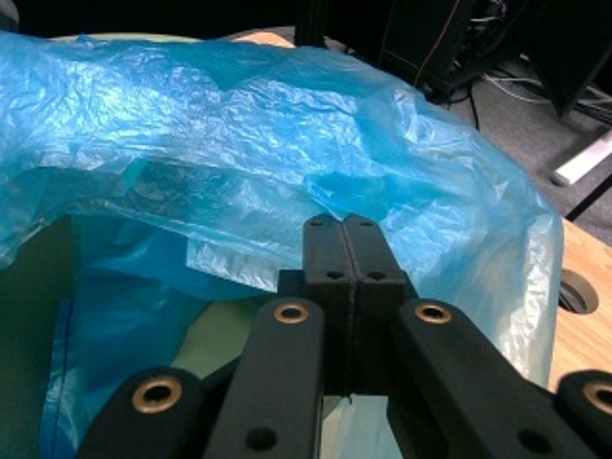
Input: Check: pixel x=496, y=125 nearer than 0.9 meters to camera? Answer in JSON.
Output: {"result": false}
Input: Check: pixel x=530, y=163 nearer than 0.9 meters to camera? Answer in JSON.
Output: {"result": false}
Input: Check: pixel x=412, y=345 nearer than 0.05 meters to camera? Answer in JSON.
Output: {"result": false}
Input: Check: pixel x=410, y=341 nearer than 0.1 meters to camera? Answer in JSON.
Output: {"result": true}
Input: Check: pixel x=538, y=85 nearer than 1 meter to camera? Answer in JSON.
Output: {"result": false}
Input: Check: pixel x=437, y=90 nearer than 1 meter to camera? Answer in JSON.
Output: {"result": false}
